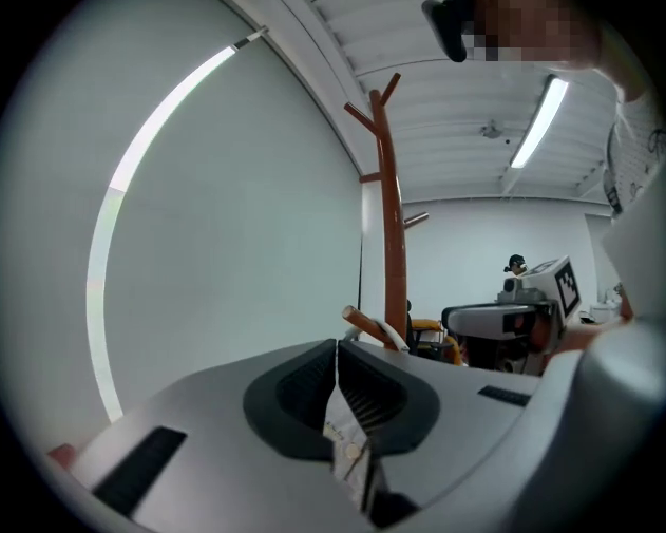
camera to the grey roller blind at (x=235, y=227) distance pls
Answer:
The depth is 0.472 metres.
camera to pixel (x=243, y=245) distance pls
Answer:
The depth is 0.500 metres.
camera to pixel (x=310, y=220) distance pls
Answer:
The depth is 0.885 metres.
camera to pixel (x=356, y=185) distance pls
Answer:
The depth is 1.680 metres.
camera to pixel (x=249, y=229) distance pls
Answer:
The depth is 0.523 metres.
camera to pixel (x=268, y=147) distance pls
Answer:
The depth is 0.571 metres.
